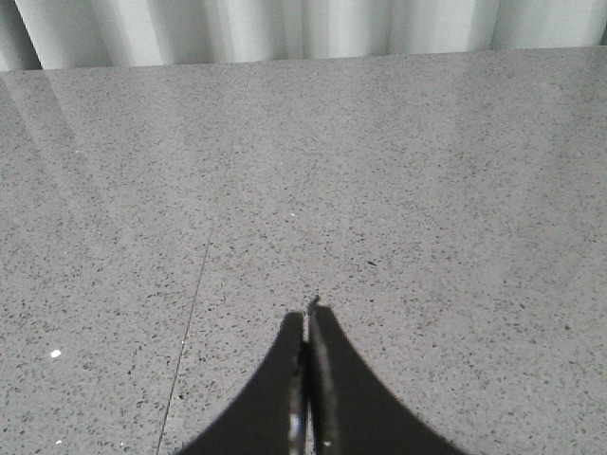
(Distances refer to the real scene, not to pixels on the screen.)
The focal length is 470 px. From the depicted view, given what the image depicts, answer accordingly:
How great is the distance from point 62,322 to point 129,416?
0.296ft

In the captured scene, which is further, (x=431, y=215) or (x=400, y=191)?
(x=400, y=191)

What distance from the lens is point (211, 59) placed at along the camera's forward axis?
651mm

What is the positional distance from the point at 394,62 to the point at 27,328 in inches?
19.19

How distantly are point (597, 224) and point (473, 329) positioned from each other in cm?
14.8

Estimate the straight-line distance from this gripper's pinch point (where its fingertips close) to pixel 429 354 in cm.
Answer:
18.6

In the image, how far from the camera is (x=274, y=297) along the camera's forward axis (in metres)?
0.318

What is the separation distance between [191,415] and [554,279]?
24.9 cm

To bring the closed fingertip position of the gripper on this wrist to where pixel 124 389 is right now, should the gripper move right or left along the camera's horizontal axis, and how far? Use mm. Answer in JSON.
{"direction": "left", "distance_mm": 105}

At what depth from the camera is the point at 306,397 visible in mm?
85

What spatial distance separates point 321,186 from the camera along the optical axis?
16.06 inches

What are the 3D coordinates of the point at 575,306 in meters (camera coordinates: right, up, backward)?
(0.176, -0.058, -0.301)

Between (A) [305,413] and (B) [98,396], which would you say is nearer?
(A) [305,413]

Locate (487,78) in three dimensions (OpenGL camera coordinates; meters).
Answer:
(0.216, 0.160, -0.543)

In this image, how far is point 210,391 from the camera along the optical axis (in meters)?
0.270

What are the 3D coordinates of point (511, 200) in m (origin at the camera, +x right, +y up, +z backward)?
(0.171, 0.013, -0.381)

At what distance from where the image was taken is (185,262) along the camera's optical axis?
1.137 feet

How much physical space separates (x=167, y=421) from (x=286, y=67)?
453mm

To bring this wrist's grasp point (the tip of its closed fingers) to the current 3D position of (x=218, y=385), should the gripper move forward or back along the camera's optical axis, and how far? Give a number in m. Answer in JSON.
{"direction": "forward", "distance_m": 0.155}

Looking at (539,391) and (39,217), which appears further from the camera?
(39,217)

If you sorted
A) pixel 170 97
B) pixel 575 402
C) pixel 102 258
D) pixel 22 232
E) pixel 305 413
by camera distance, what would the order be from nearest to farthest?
1. pixel 305 413
2. pixel 575 402
3. pixel 102 258
4. pixel 22 232
5. pixel 170 97

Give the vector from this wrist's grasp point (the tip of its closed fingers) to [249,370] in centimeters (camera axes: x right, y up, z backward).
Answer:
(-3.3, -5.9, -16.2)

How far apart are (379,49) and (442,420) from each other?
49.7 cm

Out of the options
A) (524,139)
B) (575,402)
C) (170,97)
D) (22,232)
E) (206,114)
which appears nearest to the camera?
(575,402)

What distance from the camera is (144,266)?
13.59 inches

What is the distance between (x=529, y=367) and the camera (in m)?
0.272

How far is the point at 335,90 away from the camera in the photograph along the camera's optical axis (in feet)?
1.776
